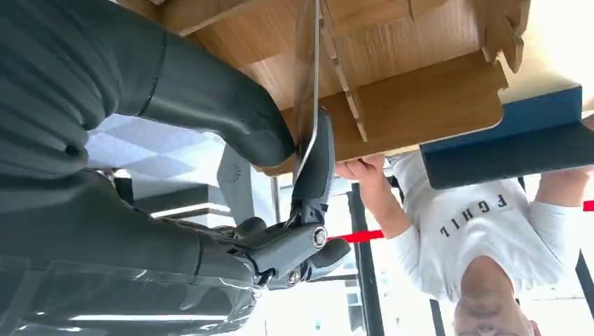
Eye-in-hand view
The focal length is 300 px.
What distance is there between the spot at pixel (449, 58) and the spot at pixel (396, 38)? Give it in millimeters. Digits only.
59
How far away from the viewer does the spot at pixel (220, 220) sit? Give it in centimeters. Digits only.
315.8
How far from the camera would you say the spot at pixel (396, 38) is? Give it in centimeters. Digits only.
22.4
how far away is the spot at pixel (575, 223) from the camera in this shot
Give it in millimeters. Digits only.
723
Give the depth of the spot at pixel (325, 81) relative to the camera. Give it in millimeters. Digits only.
264
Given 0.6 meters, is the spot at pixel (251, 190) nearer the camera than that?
Nope.
